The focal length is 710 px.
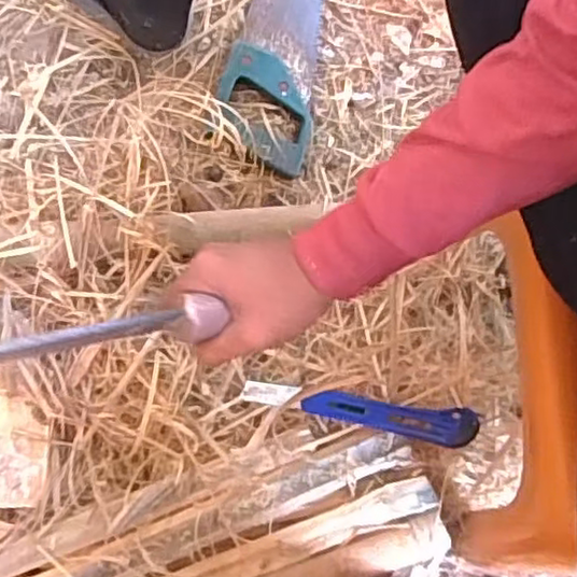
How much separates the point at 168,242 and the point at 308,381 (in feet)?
0.556

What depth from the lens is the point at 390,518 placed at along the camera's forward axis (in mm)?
593

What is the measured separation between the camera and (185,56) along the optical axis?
68.3 cm

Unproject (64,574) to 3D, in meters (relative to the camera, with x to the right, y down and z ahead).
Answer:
(-0.180, 0.221, 0.588)

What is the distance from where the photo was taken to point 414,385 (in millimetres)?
616

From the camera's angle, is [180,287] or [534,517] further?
[534,517]

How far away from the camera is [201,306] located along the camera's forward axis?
1.396 ft

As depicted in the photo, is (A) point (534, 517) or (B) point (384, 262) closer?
(B) point (384, 262)

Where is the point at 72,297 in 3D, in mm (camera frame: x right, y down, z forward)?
(-191, 5, 618)

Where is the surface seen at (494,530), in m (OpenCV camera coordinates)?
(0.148, 0.170, 0.562)

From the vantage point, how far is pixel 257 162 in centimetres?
66.9

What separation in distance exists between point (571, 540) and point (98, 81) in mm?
533

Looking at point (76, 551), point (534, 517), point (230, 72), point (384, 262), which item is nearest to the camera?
point (384, 262)

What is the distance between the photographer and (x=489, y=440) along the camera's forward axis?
0.611 meters

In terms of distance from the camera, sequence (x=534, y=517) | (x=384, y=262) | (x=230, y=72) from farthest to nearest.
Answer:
(x=230, y=72)
(x=534, y=517)
(x=384, y=262)

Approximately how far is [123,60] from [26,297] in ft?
0.812

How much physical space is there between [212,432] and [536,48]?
0.411 m

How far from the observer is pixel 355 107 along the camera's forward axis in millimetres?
701

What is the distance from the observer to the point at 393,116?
0.707 meters

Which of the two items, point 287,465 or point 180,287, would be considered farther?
point 287,465

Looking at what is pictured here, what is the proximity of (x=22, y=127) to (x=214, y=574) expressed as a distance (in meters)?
0.408

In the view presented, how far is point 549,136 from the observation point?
0.356 metres

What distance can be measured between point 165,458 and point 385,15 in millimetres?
488
